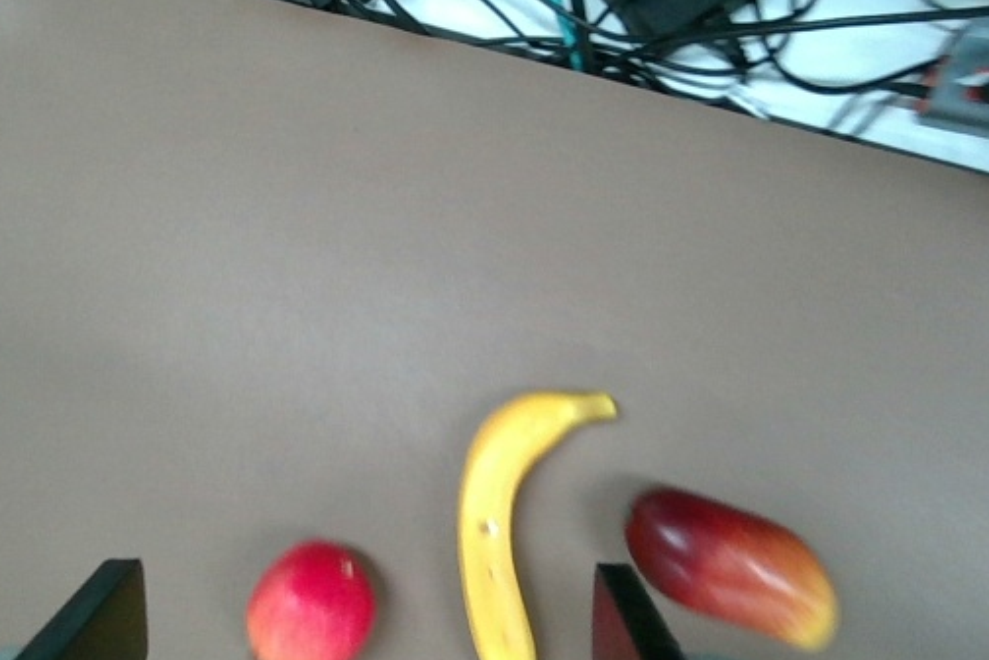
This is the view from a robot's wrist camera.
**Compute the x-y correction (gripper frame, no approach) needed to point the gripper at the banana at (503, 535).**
0.062 m to the right; 0.096 m down

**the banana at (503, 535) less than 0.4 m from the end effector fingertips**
Yes

